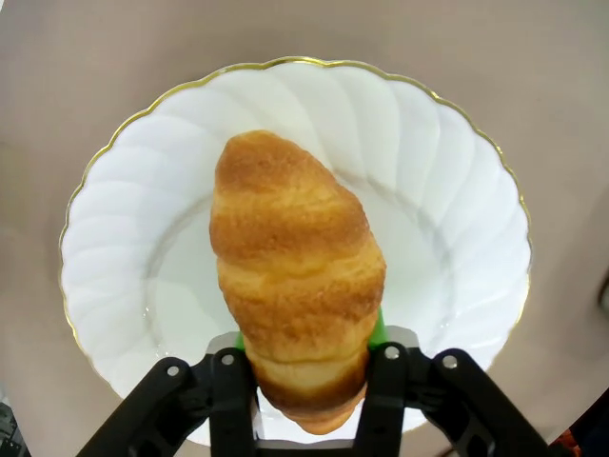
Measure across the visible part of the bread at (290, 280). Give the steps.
Actual size ≈ 5.0 cm
Edges: (228, 306), (378, 246)
Size in pixels = √((378 − 228)² + (306 − 246)²) = 162 px
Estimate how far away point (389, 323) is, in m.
0.154
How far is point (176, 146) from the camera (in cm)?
10.8
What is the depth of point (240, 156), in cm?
9.5
